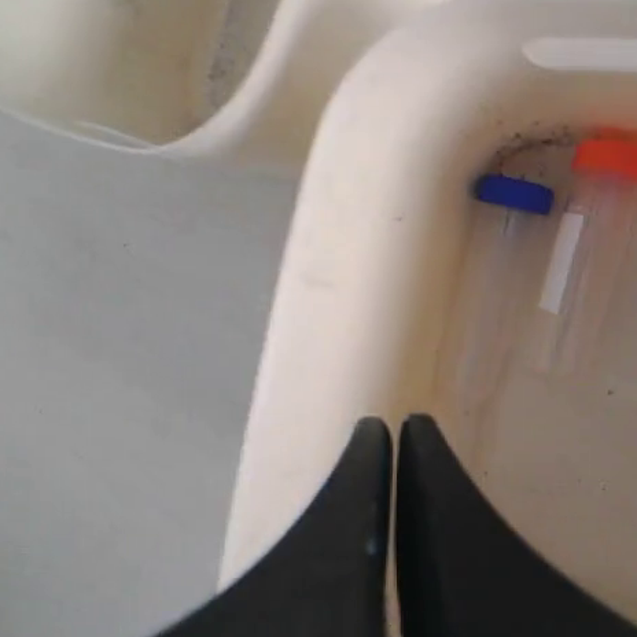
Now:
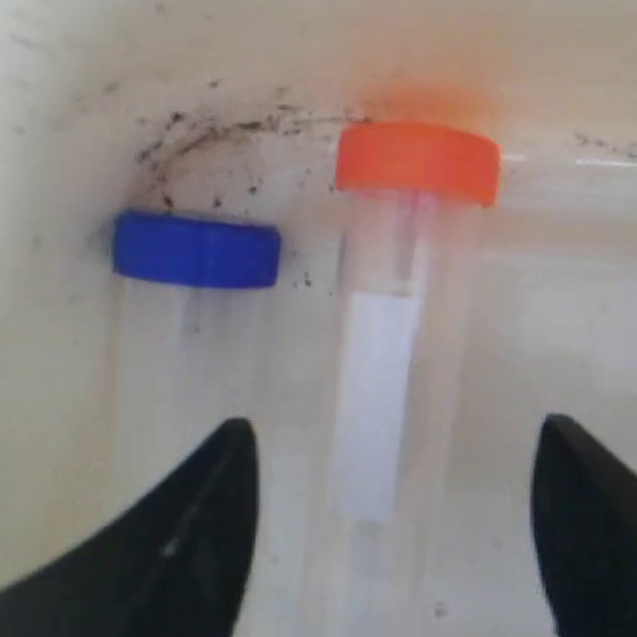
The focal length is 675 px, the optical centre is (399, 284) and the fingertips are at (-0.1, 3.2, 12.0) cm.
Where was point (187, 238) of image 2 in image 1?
[513, 186]
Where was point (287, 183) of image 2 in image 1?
[559, 169]
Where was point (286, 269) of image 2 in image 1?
[553, 209]
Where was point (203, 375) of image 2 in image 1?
[511, 250]
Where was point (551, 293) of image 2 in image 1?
out of view
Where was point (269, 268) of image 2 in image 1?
[546, 206]
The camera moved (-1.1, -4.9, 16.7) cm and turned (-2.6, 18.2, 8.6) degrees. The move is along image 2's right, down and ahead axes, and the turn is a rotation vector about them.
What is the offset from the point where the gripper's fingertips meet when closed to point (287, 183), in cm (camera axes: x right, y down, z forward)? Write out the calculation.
In image 1: (559, 169)
Lens distortion: small
Corrected for the turn = (559, 169) rotated by (2.6, -18.2, -8.6) degrees = (322, 133)
Shift in y = 133 - 183 = -50 px
Pixels from centre = 133 - 284 = -151 px
Depth = (focal length * move down - pixels from centre * move ahead) / shift = (675 * (-4.9) - (-151) * 16.7) / (-50) = (-3307.5 - (-2521.7)) / (-50) = -785.8 / (-50) = 15.7 cm
Right of the camera = (x - centre x) * depth / focal length = (287 - 399) * 15.7 / 675 = -2.6 cm
Down from the camera = (y - centre y) * depth / focal length = (183 - 284) * 15.7 / 675 = -2.3 cm
From the fingertips = (right, down, depth) - fingertips = (-2.6, -2.3, 15.7) - (-0.1, 3.2, 12.0) = (-2.5, -5.5, 3.7) cm
Between the fingers? no
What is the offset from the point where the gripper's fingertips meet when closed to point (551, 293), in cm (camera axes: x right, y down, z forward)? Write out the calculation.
In image 1: out of view, so can't triangulate
Depth by eye ~ 15.7 cm
Right of the camera = (x - centre x) * depth / focal length = (551 - 399) * 15.7 / 675 = 3.5 cm
Down from the camera = (y - centre y) * depth / focal length = (293 - 284) * 15.7 / 675 = 0.2 cm
From the fingertips = (right, down, depth) - fingertips = (3.5, 0.2, 15.7) - (-0.1, 3.2, 12.0) = (3.6, -3.0, 3.7) cm
Between the fingers? no
